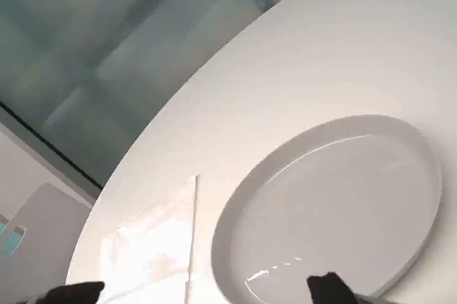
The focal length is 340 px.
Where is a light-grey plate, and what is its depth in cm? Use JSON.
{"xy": [345, 199], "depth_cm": 25.2}
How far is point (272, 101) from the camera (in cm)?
44.8
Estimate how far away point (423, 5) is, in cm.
35.1
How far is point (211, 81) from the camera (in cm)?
70.7
